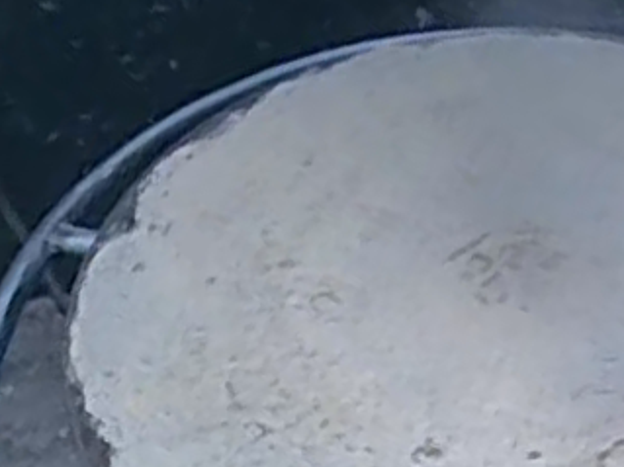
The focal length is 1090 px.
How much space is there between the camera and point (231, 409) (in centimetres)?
63.8

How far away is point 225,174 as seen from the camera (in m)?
0.80

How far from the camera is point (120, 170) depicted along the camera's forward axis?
881 millimetres

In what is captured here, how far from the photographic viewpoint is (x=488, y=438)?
60.1 cm

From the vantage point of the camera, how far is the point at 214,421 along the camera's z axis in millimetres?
634

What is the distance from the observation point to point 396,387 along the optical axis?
63.7 centimetres

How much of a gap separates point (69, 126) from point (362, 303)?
0.80 metres

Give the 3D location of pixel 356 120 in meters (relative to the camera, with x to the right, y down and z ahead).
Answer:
(0.036, -0.083, 0.837)

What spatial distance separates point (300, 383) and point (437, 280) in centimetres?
11.9

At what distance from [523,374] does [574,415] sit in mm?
42

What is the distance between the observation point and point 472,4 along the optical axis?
1275 millimetres

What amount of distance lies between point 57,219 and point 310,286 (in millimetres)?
227

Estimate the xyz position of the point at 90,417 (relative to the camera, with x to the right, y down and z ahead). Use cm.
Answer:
(-12.1, 10.5, 64.6)

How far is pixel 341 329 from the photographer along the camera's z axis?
0.68 m

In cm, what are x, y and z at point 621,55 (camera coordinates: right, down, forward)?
(24.7, -14.4, 86.6)

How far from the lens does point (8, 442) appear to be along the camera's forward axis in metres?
1.38

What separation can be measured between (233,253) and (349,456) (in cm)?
18.9
